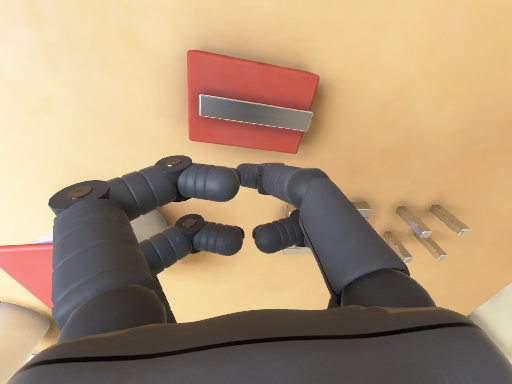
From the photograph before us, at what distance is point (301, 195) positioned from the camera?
0.080 meters

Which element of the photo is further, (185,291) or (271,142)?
(185,291)

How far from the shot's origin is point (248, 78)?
0.184 metres

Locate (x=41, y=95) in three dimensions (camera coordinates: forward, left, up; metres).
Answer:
(0.210, 0.221, 0.099)

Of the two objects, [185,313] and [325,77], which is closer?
[325,77]

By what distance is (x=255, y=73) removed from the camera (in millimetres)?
182

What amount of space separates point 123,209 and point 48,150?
266 mm

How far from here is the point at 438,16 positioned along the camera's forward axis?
0.197m

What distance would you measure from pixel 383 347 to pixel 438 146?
0.351 m

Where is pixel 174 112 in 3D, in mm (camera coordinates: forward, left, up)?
(229, 91, 89)

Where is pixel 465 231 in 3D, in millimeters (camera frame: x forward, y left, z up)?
(296, -304, -57)

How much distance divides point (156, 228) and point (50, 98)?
0.600ft

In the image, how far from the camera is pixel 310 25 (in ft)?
0.634

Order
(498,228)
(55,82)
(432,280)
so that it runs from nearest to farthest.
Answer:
(55,82) < (498,228) < (432,280)

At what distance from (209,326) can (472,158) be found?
42.0cm

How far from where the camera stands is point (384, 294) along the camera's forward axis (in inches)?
1.64

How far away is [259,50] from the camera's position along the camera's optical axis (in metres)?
0.202

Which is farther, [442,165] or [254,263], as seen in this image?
[254,263]

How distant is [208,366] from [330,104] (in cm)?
26.1

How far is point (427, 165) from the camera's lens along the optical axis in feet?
0.973

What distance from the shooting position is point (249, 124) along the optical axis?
0.683 ft

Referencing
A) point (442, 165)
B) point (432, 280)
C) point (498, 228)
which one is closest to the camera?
point (442, 165)

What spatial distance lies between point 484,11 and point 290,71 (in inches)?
7.92
